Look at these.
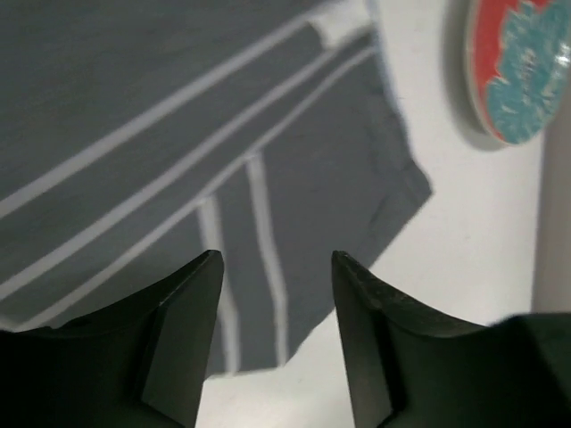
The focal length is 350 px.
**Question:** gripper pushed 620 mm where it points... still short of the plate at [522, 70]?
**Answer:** no

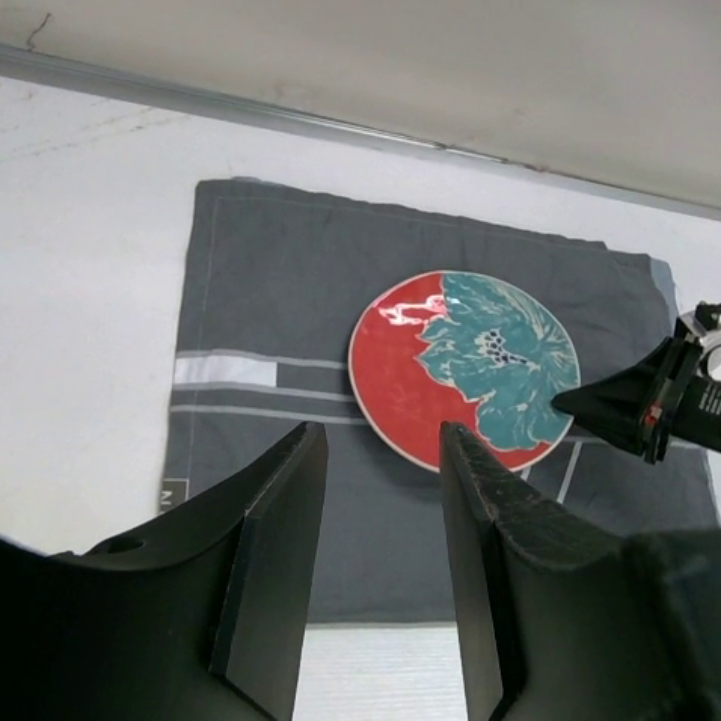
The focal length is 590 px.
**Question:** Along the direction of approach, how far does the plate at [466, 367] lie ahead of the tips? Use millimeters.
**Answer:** 273

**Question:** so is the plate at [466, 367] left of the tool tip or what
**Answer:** no

